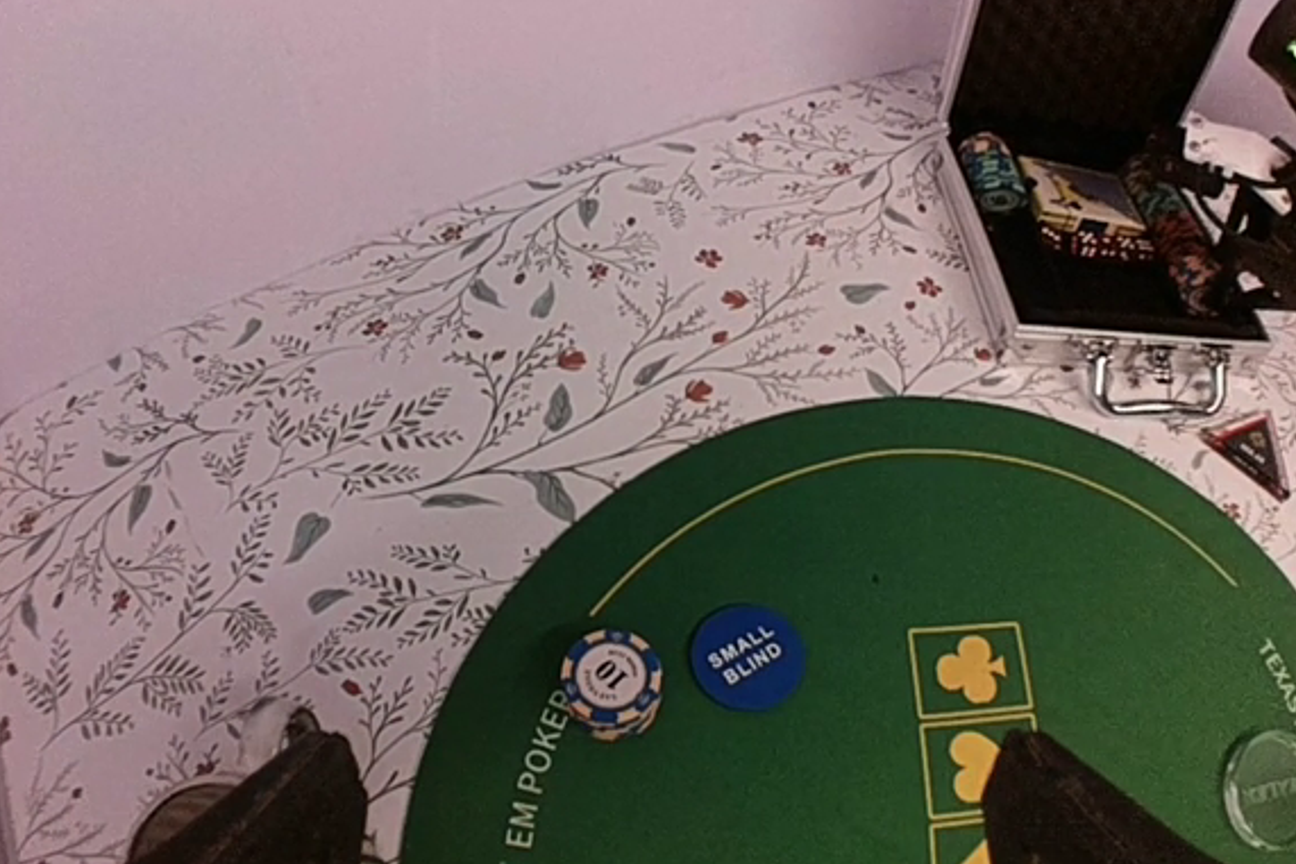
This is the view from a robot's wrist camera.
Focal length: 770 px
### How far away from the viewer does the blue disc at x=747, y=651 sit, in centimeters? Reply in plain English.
The distance between the lens and the blue disc at x=747, y=651 is 32.2 centimeters.

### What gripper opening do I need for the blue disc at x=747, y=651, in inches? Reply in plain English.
To grasp the blue disc at x=747, y=651, the gripper must open about 1.9 inches.

